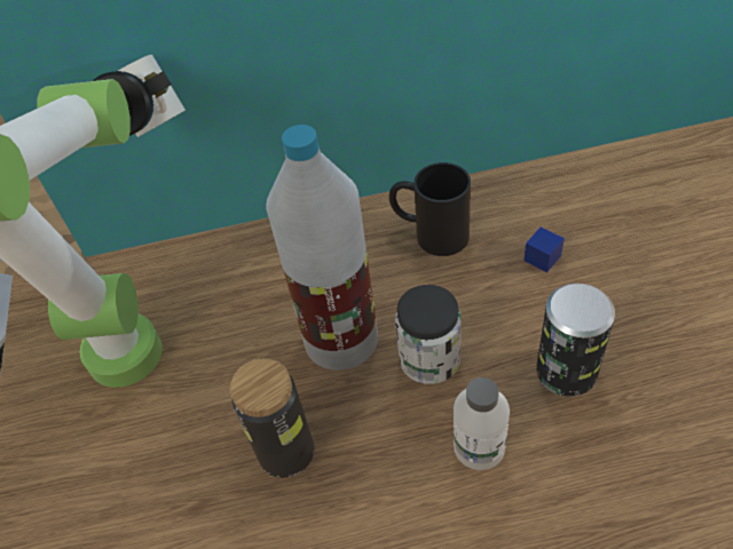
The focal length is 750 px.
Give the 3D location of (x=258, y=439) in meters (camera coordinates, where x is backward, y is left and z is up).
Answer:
(-0.708, 0.103, -0.157)

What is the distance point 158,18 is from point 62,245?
0.490 metres

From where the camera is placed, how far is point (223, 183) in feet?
4.272

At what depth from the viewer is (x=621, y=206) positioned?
97.4 centimetres

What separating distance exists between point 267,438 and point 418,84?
0.728 m

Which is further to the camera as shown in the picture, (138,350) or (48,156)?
(138,350)

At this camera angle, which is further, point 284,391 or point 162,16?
point 162,16

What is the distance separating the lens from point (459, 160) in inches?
54.34

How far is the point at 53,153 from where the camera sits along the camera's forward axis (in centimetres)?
67.8

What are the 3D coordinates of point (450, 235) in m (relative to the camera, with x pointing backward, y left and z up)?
(-0.918, -0.104, 0.049)

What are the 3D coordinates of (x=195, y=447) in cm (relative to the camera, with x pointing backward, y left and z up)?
(-80.9, 18.6, -18.8)

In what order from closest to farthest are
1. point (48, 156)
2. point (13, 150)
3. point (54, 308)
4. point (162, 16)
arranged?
point (13, 150), point (48, 156), point (54, 308), point (162, 16)

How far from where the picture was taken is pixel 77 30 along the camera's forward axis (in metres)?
1.037

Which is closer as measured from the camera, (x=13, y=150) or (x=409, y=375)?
(x=13, y=150)

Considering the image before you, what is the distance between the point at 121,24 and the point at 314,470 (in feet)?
2.232

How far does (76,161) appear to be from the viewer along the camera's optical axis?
1203mm

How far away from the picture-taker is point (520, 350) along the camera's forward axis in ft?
2.787

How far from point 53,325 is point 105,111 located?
23.1cm

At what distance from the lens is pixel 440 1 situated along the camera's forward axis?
3.684 ft

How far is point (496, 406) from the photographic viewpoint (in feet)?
2.293

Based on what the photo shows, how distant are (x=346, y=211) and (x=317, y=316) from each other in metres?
0.142

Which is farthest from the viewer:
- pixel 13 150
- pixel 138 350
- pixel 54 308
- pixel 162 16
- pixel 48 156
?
pixel 162 16

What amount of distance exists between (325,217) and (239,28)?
53.8 centimetres
